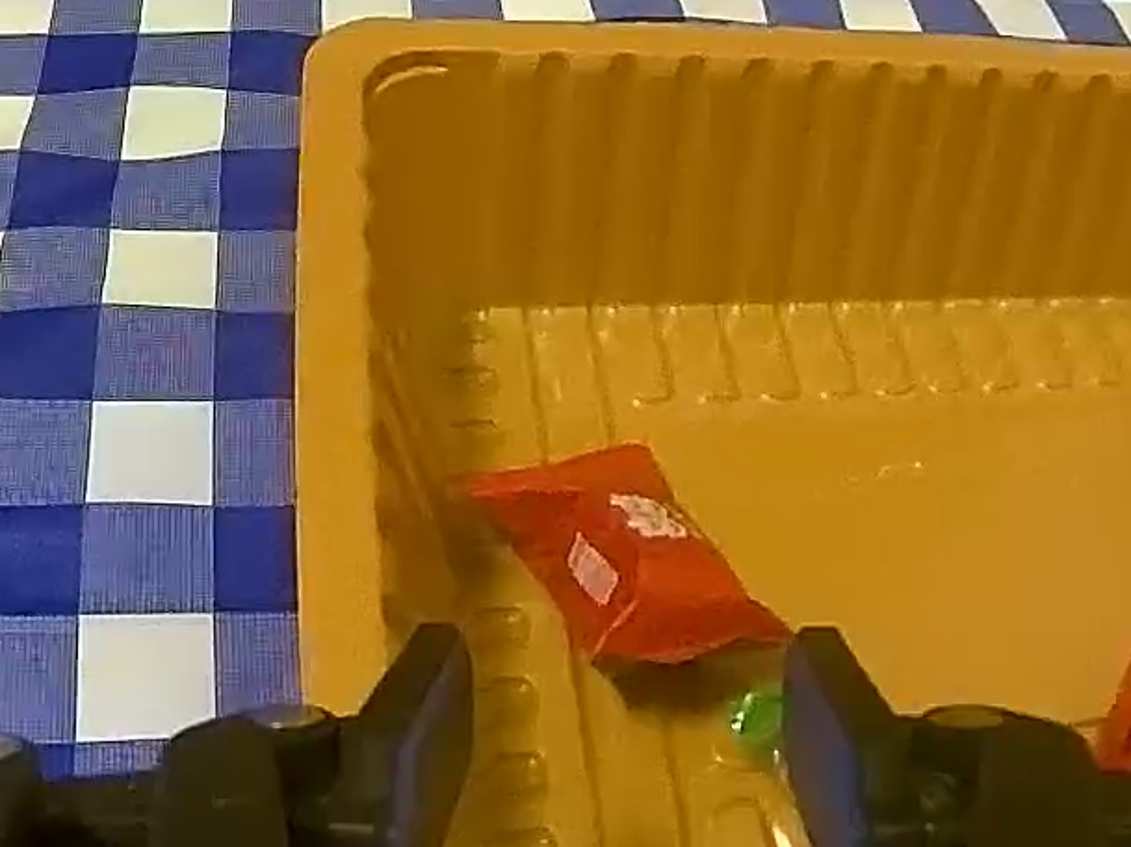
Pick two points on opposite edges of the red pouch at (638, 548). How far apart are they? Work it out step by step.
Physical size ≈ 3.0 cm
Endpoints: (559, 610), (684, 513)
Apparent size = √((684 − 559)² + (610 − 513)²) = 158 px
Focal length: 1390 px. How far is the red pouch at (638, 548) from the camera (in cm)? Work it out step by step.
Distance = focal length × physical size / apparent size = 1390 × 3.0 / 158 = 26.4 cm
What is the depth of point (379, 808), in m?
0.096
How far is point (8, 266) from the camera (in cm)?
30.9
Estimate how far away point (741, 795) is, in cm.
25.1
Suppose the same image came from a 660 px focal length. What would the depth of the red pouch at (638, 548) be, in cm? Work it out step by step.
Distance = focal length × physical size / apparent size = 660 × 3.0 / 158 = 12.5 cm
